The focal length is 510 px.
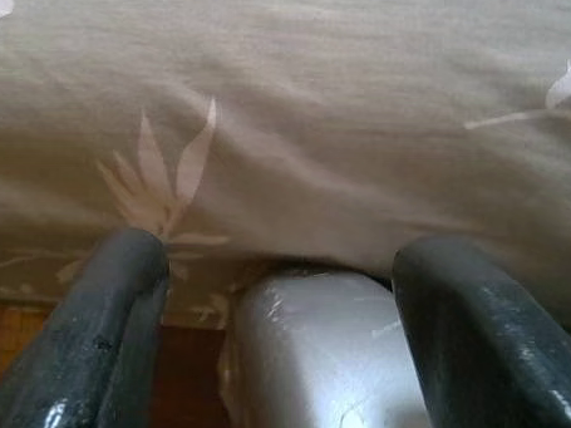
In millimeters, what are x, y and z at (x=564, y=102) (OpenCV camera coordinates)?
(104, -42, 199)

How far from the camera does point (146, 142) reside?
0.630 feet

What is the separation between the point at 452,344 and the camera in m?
0.08

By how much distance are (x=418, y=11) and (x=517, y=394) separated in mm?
171

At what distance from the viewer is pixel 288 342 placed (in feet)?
0.59

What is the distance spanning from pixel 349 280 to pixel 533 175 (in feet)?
0.27

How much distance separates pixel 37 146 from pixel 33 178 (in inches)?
0.56

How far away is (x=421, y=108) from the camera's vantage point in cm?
19.6

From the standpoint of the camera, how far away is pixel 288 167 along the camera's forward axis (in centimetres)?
19.8

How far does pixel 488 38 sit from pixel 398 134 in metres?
0.05

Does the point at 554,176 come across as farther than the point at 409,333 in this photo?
Yes

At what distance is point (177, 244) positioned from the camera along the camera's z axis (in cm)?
21.1

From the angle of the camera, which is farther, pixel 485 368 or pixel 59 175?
pixel 59 175

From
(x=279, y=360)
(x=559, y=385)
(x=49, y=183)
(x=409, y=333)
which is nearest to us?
(x=559, y=385)

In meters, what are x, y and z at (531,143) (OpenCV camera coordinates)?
(0.092, -0.026, 0.199)

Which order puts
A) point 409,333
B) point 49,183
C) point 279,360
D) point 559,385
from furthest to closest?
point 49,183 > point 279,360 > point 409,333 > point 559,385

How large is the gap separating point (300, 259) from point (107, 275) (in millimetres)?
144

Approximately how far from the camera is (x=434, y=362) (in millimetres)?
85

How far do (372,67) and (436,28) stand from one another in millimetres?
29

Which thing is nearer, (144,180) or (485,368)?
(485,368)

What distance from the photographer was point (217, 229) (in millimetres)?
207

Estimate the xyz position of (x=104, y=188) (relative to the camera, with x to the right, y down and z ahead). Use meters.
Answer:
(-0.072, -0.010, 0.198)

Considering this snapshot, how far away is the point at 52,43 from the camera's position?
0.19 metres
